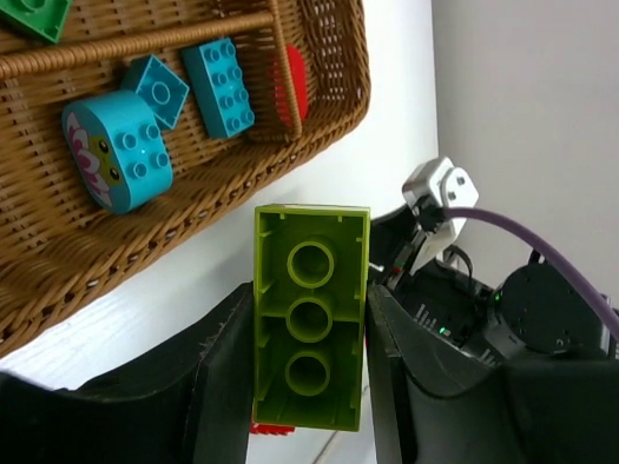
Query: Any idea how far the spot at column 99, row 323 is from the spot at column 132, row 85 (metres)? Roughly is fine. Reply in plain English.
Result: ~0.15 metres
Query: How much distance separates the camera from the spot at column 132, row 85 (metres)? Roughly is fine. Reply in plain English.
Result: Roughly 0.27 metres from the viewpoint.
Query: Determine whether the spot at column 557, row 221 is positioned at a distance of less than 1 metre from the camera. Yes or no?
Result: Yes.
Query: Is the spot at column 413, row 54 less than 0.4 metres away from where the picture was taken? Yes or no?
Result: No.
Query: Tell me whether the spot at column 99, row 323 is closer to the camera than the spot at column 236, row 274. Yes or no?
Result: Yes.
